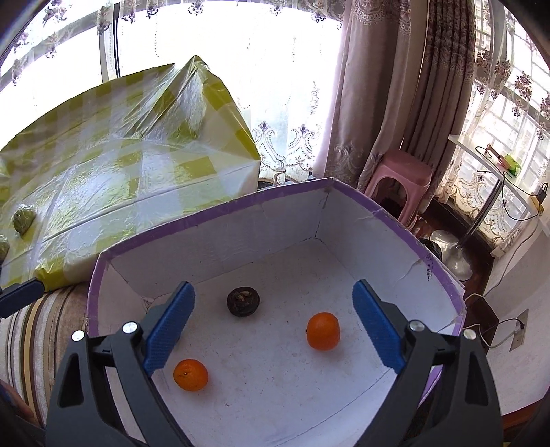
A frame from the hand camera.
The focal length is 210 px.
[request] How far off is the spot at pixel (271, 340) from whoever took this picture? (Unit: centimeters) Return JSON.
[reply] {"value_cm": 22.6}
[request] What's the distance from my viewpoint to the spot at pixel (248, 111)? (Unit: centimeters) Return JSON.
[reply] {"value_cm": 83.1}
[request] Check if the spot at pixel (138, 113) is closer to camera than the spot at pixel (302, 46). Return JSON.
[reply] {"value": true}
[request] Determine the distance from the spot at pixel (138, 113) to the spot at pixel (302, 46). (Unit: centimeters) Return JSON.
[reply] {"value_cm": 71.8}
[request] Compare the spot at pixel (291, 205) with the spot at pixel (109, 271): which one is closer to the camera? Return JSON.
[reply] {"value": "spot at pixel (109, 271)"}
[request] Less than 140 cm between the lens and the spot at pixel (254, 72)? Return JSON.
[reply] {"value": true}
